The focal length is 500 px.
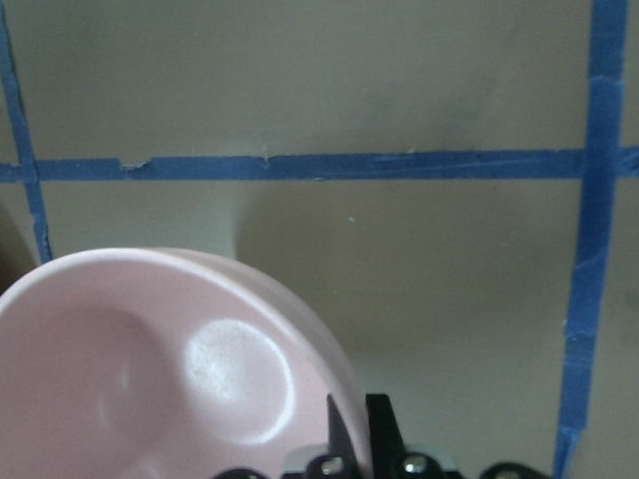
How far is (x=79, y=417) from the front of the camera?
19.0 cm

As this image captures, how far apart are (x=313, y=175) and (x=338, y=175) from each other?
0.010 metres

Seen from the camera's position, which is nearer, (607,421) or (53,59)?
(607,421)

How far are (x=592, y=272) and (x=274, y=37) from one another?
0.139 m

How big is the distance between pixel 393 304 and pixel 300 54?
0.330ft

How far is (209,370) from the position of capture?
0.695 ft

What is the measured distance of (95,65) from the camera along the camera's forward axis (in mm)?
209

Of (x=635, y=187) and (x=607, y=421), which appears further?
(x=607, y=421)

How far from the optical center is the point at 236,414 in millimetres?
210

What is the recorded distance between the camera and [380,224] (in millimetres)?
188

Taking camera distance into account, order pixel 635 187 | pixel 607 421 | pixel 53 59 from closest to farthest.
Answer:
pixel 635 187
pixel 607 421
pixel 53 59

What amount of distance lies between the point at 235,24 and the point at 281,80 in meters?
0.027

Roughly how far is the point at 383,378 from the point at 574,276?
3.30 inches

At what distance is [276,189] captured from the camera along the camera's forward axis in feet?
0.648

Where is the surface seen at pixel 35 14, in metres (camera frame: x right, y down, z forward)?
(-0.121, -0.096, 0.212)

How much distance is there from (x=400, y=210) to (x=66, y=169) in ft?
0.507

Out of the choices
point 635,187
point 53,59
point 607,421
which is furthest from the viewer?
point 53,59

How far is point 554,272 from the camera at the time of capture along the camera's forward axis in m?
0.173

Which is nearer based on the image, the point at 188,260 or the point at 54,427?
the point at 188,260

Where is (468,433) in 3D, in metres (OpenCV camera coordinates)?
(0.061, 0.079, 0.200)

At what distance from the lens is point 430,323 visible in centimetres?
19.3

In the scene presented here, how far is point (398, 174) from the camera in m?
0.181

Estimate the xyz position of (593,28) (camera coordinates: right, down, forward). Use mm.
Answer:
(83, -64, 150)
